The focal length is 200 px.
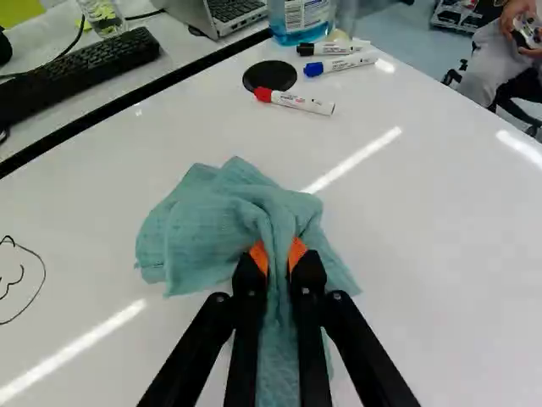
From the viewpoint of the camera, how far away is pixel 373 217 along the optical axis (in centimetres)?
21.9

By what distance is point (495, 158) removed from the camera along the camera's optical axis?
0.789ft

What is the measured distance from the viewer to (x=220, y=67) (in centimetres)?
35.3

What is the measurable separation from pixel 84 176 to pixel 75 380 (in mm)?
236

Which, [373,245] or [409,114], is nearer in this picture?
[373,245]

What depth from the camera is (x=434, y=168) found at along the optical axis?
240mm

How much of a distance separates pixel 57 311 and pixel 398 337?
1.086ft

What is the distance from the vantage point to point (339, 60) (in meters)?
0.315

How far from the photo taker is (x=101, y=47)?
0.364 metres

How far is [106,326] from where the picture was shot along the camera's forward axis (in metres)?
0.190

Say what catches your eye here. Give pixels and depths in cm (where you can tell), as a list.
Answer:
- blue-green towel [203,237]
- white table [439,229]: 20.9 cm

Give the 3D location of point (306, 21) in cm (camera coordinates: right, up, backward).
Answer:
(4.7, 32.0, -33.7)

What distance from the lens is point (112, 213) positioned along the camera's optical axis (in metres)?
0.243

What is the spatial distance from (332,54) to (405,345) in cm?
42.4

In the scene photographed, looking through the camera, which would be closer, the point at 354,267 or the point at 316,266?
the point at 316,266

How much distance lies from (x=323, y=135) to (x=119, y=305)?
0.993 ft

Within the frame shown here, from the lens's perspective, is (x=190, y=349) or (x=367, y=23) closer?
(x=190, y=349)

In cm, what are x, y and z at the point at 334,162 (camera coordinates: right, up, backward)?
(7.0, 6.1, -25.3)
